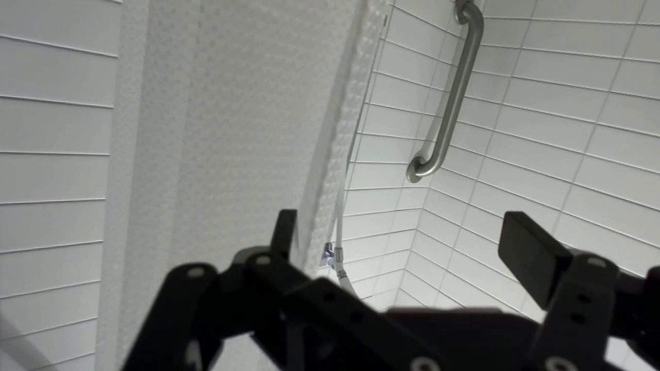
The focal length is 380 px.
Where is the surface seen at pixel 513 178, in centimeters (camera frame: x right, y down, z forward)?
(48.0, -2.2, 99.5)

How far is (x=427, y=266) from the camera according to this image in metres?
1.20

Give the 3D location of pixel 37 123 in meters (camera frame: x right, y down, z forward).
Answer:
(-0.385, -0.082, 0.498)

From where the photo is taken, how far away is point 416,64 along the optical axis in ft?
3.12

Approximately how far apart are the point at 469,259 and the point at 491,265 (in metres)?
0.06

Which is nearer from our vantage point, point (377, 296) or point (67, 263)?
point (67, 263)

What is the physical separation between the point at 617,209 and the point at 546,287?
2.963 feet

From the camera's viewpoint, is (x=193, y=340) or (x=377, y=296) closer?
(x=193, y=340)

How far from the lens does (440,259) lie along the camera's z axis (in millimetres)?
1162

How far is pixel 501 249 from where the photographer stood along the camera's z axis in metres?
0.16

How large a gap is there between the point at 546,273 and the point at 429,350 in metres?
0.08

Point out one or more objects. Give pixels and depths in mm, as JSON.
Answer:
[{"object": "metal grab bar", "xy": [456, 93], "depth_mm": 1014}]

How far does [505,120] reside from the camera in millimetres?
1008

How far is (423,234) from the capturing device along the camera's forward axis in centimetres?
119.9

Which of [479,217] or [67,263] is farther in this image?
[479,217]

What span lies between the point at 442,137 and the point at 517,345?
100.7 centimetres

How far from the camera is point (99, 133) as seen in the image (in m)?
0.55

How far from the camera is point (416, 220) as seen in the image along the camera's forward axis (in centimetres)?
120.3
